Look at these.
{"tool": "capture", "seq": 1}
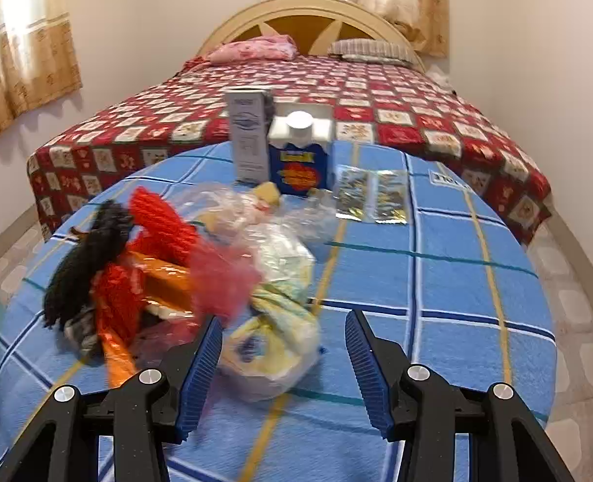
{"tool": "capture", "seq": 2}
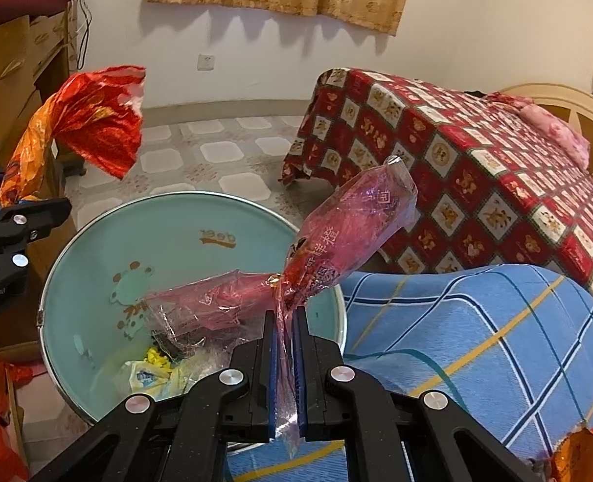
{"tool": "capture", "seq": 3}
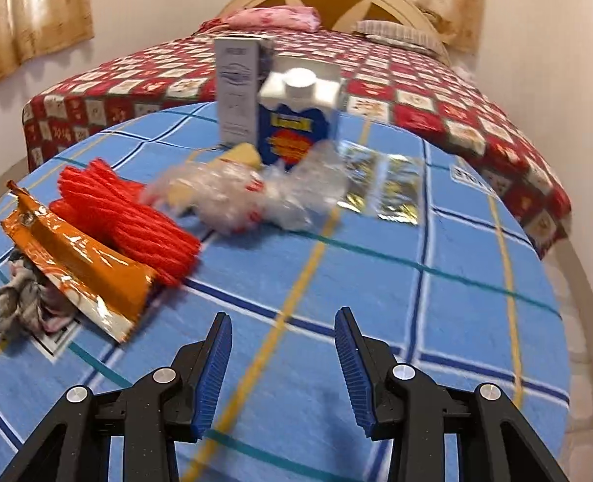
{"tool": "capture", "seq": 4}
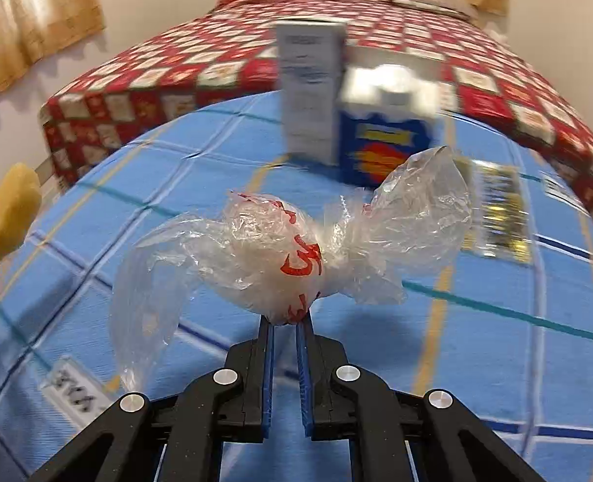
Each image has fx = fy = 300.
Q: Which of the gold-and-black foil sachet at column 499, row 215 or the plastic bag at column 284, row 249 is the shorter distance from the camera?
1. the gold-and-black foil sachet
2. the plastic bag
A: 2. the plastic bag
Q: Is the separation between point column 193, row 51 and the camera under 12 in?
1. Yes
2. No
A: 2. No
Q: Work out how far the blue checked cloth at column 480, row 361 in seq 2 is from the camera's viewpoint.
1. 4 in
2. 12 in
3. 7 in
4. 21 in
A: 3. 7 in
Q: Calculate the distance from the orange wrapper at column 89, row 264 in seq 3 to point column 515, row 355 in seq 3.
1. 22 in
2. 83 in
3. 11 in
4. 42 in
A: 3. 11 in
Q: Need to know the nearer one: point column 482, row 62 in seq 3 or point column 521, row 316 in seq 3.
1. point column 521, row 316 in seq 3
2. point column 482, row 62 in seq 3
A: 1. point column 521, row 316 in seq 3
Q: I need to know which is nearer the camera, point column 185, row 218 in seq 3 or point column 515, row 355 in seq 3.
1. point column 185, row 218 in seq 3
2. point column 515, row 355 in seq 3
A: 2. point column 515, row 355 in seq 3
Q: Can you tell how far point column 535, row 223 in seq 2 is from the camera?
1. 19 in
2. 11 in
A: 1. 19 in
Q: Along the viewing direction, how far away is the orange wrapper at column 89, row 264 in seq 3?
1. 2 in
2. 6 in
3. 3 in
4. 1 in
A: 2. 6 in
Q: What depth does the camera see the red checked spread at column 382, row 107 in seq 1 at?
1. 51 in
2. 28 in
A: 2. 28 in
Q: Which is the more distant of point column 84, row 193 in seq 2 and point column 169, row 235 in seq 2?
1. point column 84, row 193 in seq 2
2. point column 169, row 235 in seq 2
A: 1. point column 84, row 193 in seq 2
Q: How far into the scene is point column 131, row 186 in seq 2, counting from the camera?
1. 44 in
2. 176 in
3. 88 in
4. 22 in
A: 1. 44 in
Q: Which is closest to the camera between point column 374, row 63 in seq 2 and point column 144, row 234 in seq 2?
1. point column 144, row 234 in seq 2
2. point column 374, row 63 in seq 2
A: 1. point column 144, row 234 in seq 2
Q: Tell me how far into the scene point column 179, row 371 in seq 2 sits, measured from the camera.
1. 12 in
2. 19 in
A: 1. 12 in
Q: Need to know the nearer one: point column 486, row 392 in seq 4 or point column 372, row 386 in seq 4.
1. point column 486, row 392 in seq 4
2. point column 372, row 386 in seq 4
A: 2. point column 372, row 386 in seq 4
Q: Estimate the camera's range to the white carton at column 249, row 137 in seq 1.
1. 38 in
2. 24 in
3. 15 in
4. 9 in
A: 3. 15 in
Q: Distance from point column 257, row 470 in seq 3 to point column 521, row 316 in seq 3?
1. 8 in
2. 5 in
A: 1. 8 in
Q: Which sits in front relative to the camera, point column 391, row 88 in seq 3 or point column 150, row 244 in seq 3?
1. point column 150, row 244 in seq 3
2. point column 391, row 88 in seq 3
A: 1. point column 150, row 244 in seq 3
